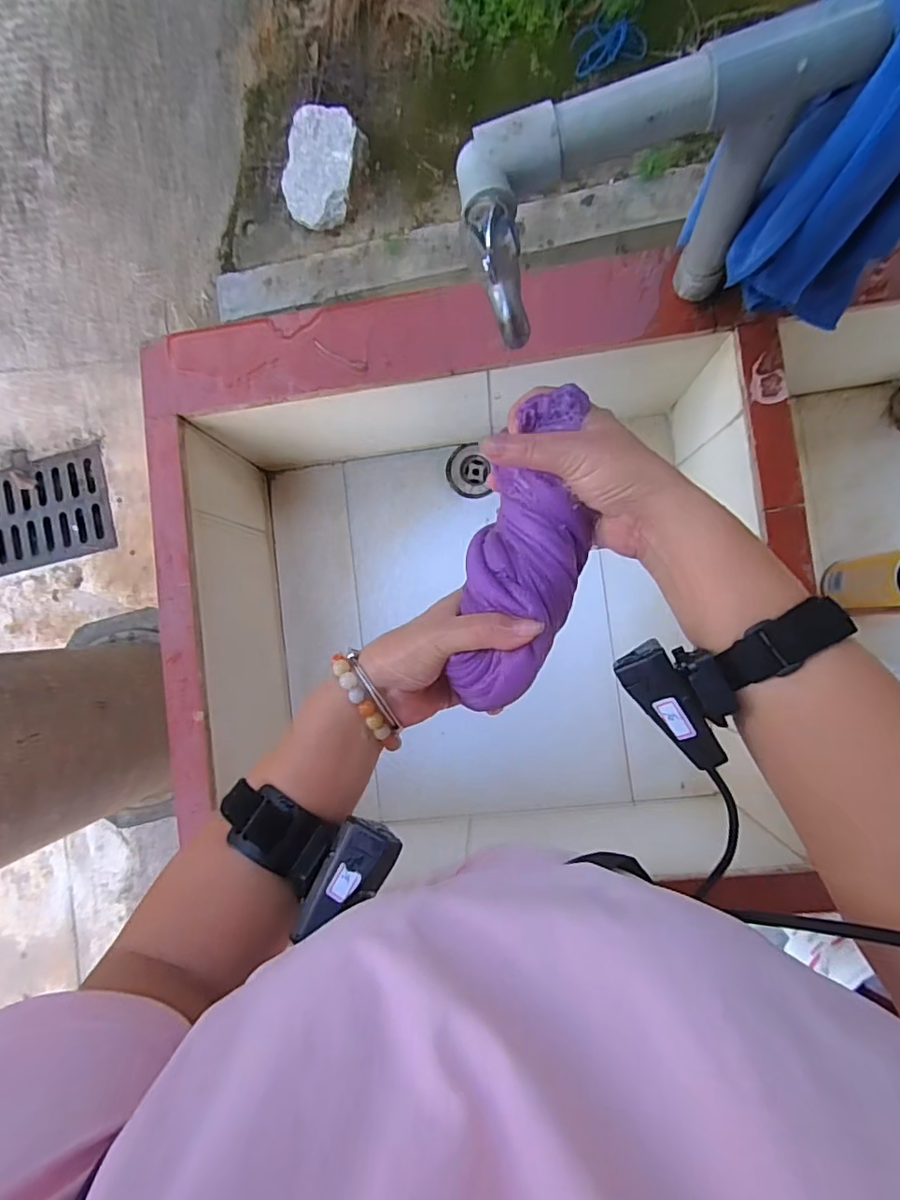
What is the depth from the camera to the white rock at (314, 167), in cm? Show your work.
Edge pixels: (326, 106), (309, 230)
Real size parallel to the image plane ≈ 27.9 cm
Size in pixels = √((326 − 309)² + (230 − 106)²) = 125 px
Focal length ≈ 540 px
Depth = focal length × real size / size in pixels = 540 × 27.9 / 125 = 120.5 cm
